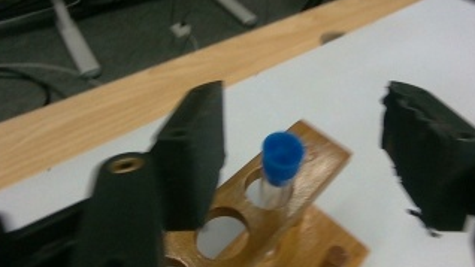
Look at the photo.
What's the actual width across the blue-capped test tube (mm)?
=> 13 mm
